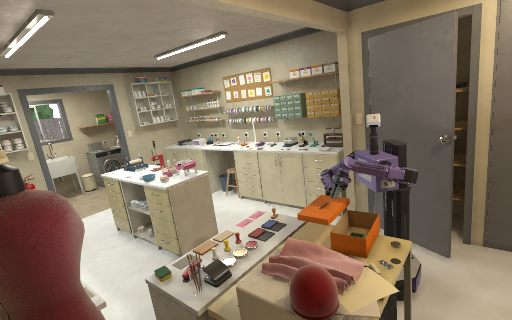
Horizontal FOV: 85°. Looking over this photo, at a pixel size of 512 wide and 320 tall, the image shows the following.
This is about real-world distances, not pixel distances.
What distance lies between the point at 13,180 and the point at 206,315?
0.974 m

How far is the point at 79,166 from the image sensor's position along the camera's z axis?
259.80 inches

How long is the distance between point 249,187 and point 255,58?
2040 millimetres

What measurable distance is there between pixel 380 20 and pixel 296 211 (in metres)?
2.470

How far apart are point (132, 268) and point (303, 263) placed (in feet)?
8.431

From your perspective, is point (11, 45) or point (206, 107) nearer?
point (11, 45)

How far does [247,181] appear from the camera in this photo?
441.0cm

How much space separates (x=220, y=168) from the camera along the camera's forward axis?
524.0 cm

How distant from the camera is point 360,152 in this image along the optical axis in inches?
85.68

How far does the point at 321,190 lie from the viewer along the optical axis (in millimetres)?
3592

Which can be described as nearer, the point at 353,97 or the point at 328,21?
the point at 328,21

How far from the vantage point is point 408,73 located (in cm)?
245.1

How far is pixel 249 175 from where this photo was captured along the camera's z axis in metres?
4.347

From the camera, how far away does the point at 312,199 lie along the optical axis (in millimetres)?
3716

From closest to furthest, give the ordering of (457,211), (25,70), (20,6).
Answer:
(20,6), (457,211), (25,70)

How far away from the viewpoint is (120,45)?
10.893 feet

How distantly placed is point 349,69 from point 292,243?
232.3 cm

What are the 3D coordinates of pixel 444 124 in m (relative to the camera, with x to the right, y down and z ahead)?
(1.534, -0.289, 2.266)

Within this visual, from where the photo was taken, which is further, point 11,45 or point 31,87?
point 31,87

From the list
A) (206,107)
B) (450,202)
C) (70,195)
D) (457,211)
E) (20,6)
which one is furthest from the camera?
(70,195)

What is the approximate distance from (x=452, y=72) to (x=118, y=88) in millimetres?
4909

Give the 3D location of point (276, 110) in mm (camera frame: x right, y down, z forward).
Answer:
(309, -746, 4201)

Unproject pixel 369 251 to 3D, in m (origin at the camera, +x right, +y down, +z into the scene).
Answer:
(0.608, 0.490, 1.493)
